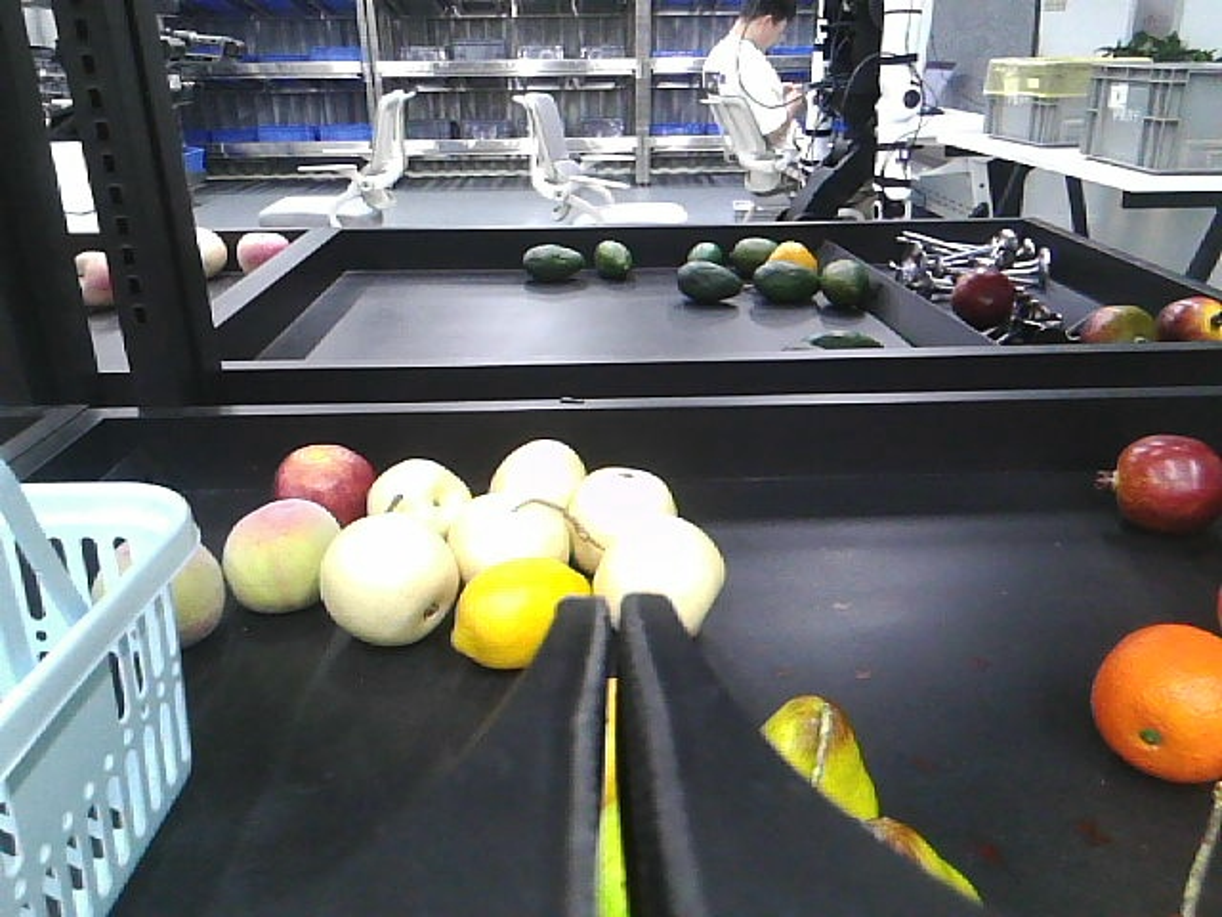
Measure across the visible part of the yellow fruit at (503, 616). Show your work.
Actual size ≈ 7.7 cm
Edges: (470, 656), (553, 559)
Apparent size = sqrt((553 - 470)^2 + (656 - 559)^2) = 128 px
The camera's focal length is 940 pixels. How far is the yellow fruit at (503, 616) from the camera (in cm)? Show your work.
Distance = focal length * actual size / apparent size = 940 * 7.7 / 128 = 56.5 cm
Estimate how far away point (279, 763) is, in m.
0.517
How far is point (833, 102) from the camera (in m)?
2.477
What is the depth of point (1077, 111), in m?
2.600
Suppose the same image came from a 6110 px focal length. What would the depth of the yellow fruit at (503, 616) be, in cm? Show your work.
Distance = focal length * actual size / apparent size = 6110 * 7.7 / 128 = 367.6 cm
